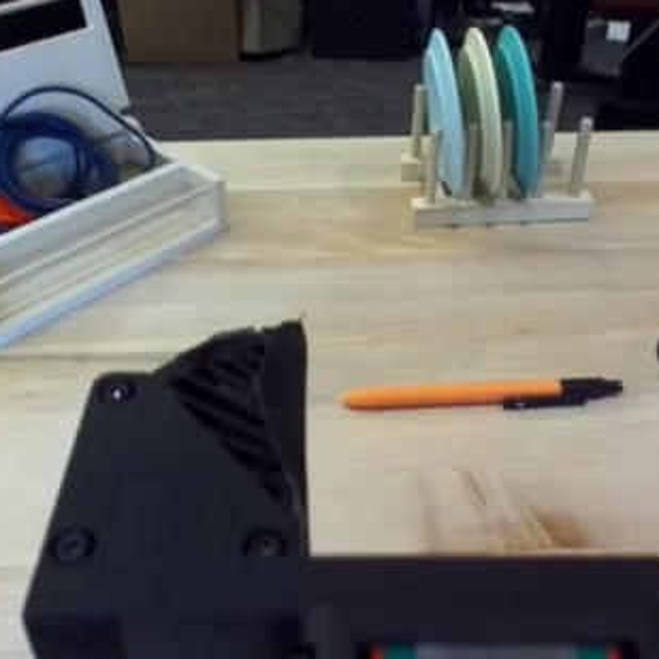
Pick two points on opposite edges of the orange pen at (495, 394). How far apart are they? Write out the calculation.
Actual span ≈ 14.6 cm
Opposite edges: (344, 401), (621, 390)
Span in pixels = √((621 − 344)² + (401 − 390)²) = 277 px
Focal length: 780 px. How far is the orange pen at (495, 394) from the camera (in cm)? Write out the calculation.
Distance = focal length × actual span / span in pixels = 780 × 14.6 / 277 = 41.1 cm
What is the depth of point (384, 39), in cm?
311.2
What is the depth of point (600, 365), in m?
0.431
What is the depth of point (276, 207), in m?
0.572
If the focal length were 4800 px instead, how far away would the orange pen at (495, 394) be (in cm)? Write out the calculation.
Distance = focal length × actual span / span in pixels = 4800 × 14.6 / 277 = 253.0 cm
